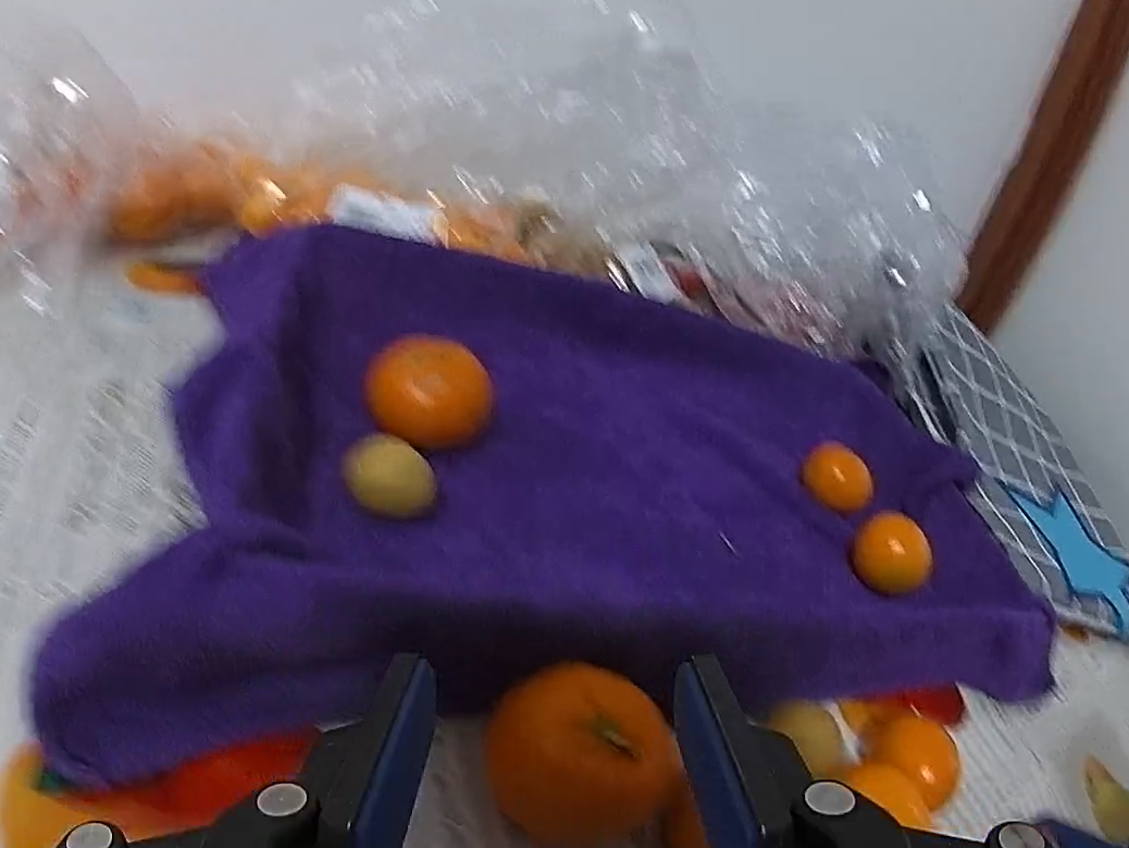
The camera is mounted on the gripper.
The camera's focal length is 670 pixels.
Input: If the orange located at [580, 758] and the small yellow-green fruit located at [388, 475] are sorted by x with reverse=False, which ends up last, the orange located at [580, 758] or the small yellow-green fruit located at [388, 475]?
Output: the orange
Input: The small yellow-green fruit located at [388, 475] would fall on which page of a book spread, right or left, if the image is printed mirrored?
Output: right
